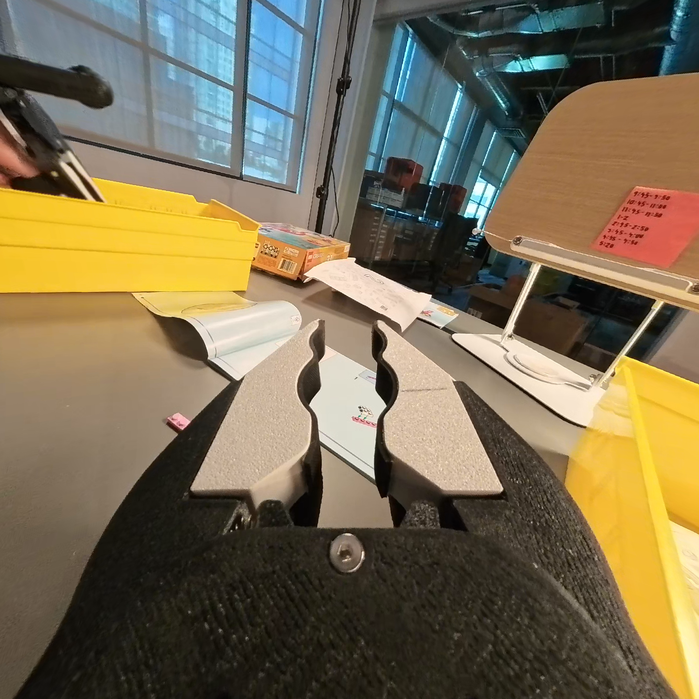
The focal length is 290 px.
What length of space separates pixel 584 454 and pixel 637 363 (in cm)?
9.0

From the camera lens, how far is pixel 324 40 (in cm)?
293.5

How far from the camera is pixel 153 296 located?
0.371 m

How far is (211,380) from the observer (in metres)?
0.257

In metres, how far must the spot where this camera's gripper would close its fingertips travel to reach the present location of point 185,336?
0.232

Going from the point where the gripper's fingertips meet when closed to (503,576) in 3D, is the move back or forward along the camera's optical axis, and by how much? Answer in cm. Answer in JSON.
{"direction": "back", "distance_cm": 10.6}

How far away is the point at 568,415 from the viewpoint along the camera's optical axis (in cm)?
34.3

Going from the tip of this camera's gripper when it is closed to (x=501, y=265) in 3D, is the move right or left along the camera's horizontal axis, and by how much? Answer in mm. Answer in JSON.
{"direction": "right", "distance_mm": 2321}

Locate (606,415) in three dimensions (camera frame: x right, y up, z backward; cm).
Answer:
(19.1, -4.9, -21.8)

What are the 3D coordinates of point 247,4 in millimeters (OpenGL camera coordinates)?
(-857, 2898, -2461)

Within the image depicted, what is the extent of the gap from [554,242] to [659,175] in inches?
4.45

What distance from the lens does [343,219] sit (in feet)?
12.331

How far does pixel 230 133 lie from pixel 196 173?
539mm

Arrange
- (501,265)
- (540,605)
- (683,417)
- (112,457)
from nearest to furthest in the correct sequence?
(540,605) < (112,457) < (683,417) < (501,265)

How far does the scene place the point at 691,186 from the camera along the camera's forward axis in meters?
0.318

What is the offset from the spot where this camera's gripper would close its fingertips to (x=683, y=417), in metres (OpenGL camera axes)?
(0.259, -0.066, -0.074)

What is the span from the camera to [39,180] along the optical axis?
329 mm

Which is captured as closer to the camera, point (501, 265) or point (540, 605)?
point (540, 605)

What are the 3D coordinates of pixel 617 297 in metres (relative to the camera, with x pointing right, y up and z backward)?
(3.137, 0.606, -3.427)

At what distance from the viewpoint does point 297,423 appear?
3.15 inches

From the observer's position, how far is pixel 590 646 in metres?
0.040

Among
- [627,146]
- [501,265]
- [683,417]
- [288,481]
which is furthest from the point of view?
[501,265]

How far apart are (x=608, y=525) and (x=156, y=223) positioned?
453 millimetres

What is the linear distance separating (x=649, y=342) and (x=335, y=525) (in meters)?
4.400

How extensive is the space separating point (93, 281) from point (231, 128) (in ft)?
10.776

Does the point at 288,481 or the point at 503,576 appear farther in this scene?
the point at 288,481

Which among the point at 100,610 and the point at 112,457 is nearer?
the point at 100,610
